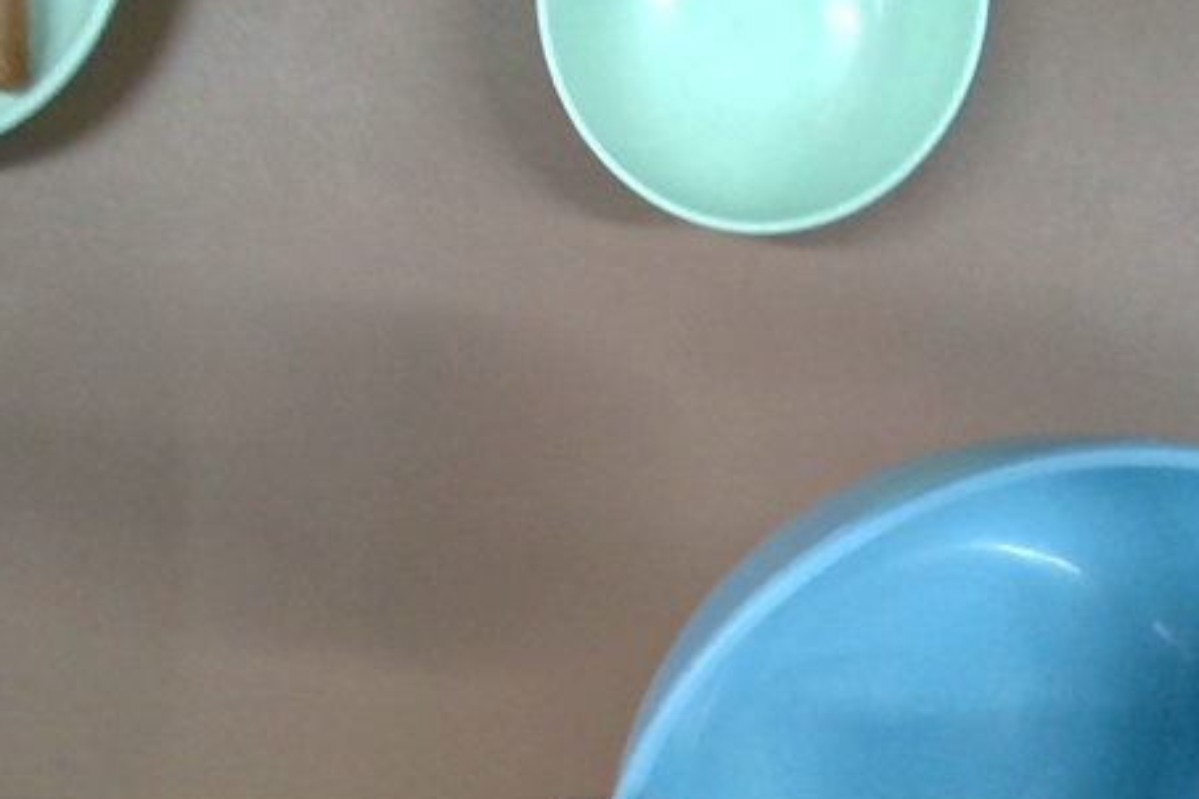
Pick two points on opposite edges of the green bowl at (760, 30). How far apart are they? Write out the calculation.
Actual size ≈ 13.2 cm
Edges: (543, 48), (977, 48)
Size in pixels = 977 - 543 = 434 px
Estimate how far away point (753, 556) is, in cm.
15.7
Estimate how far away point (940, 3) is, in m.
0.319
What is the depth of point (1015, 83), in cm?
36.4
